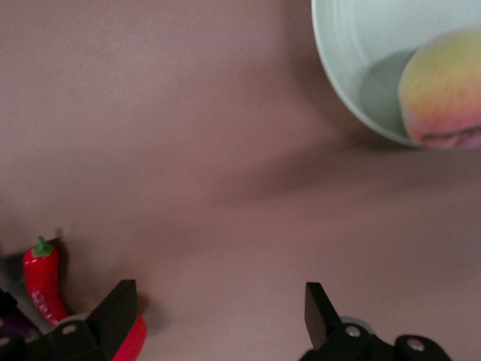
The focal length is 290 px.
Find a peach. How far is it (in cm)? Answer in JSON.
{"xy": [443, 90], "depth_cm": 19.3}
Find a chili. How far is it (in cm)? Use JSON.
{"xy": [41, 286], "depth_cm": 33.1}
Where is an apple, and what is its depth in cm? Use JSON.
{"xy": [136, 342], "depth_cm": 32.4}
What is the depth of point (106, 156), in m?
0.283
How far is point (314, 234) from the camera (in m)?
0.303
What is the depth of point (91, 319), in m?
0.114
